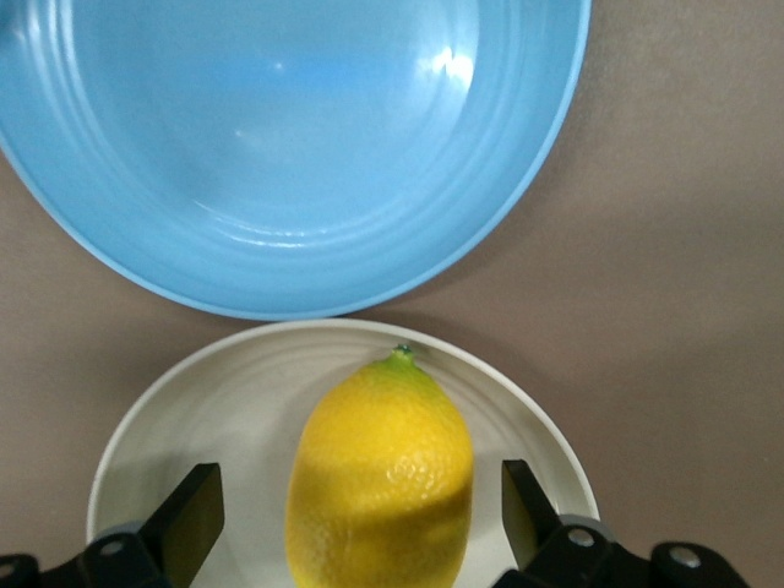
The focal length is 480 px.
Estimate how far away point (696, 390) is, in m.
0.18
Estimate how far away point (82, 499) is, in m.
0.21
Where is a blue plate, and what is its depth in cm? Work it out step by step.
Pixel: (267, 159)
Edge pixels: (10, 159), (543, 159)
Size in pixels = 543 - 10 = 533 px
True size ≈ 17.4 cm
Distance = focal length * true size / size in pixels = 480 * 17.4 / 533 = 15.7 cm
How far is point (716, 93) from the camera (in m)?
0.17
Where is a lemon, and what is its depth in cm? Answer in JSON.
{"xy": [382, 477], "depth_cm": 13.4}
